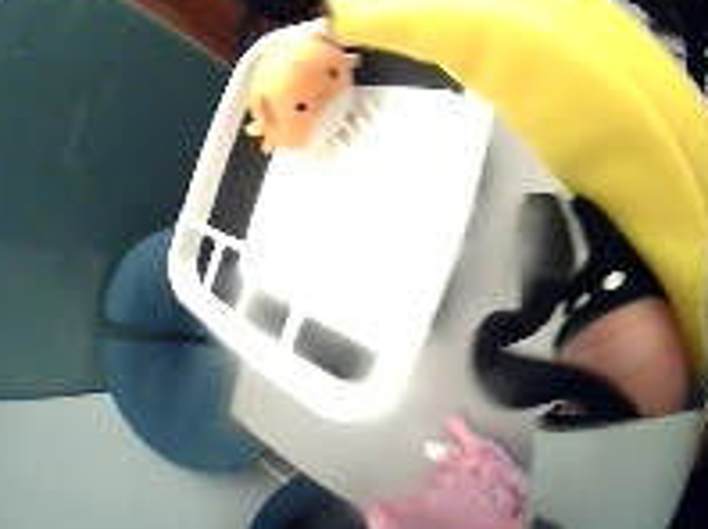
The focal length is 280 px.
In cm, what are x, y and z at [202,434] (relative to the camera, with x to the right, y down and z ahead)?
(-53.2, 64.3, 83.2)

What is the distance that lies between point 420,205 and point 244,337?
222mm

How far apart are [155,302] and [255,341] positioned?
2.999ft

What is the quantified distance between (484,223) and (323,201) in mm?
188

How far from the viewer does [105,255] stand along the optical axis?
2.569 ft

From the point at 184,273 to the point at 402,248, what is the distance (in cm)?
26.8

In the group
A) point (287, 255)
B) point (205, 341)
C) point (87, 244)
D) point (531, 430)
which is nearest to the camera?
point (531, 430)

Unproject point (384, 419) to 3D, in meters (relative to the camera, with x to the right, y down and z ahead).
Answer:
(0.039, 0.181, 0.301)

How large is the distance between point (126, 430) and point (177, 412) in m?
0.38

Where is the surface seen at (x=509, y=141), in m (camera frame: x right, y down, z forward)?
(0.171, -0.128, 0.263)

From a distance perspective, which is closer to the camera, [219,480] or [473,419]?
[473,419]

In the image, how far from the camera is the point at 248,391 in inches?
15.57

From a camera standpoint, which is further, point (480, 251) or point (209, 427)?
point (209, 427)

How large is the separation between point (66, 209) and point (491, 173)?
3.743ft

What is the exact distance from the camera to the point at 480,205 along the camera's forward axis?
10.75 inches

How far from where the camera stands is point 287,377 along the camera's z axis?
0.699ft

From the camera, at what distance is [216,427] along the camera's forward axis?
0.85 metres

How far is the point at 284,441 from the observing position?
14.07 inches

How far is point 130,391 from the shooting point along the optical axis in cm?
83.4

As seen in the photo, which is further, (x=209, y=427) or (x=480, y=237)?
(x=209, y=427)

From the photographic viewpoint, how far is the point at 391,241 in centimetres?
30.2

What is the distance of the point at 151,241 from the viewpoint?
0.81 metres

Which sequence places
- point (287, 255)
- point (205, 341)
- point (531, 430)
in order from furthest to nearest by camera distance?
point (205, 341)
point (287, 255)
point (531, 430)
